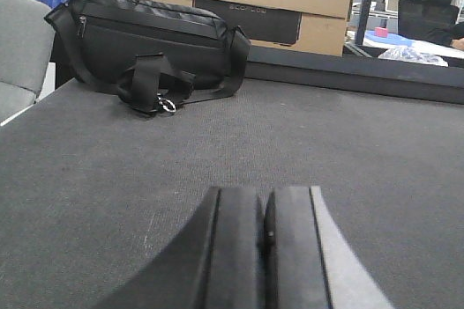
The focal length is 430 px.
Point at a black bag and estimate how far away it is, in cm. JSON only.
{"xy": [136, 48], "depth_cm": 76.3}
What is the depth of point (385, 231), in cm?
42.7
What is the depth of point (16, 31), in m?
1.111
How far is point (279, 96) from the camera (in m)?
0.843
